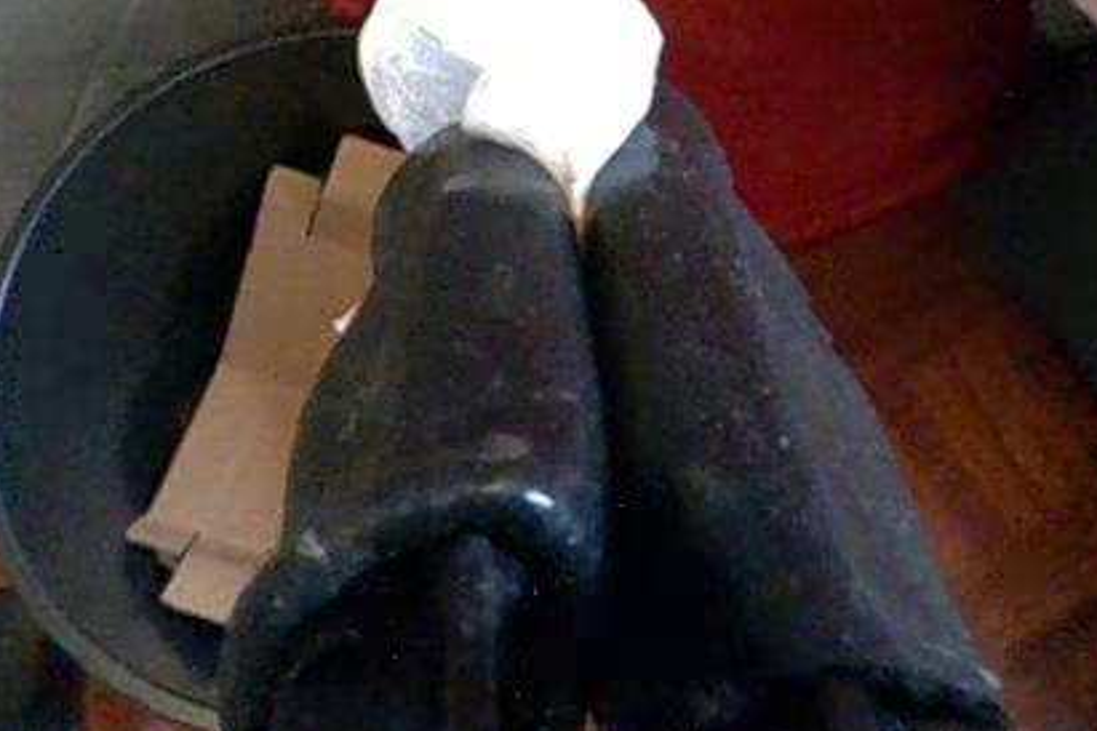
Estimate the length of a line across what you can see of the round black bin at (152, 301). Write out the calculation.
True span ≈ 24.8 cm
Endpoints: (56, 650), (224, 46)
Span in the image = √((224 − 56)² + (650 − 46)²) = 627 px
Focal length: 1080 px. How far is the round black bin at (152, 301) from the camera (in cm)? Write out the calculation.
Distance from the camera = focal length × true span / span in the image = 1080 × 24.8 / 627 = 42.7 cm
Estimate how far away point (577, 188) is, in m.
0.073
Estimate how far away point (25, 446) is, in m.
0.444
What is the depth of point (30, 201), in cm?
42.6
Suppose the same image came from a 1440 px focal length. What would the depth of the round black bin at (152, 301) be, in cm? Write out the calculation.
Distance from the camera = focal length × true span / span in the image = 1440 × 24.8 / 627 = 57.0 cm
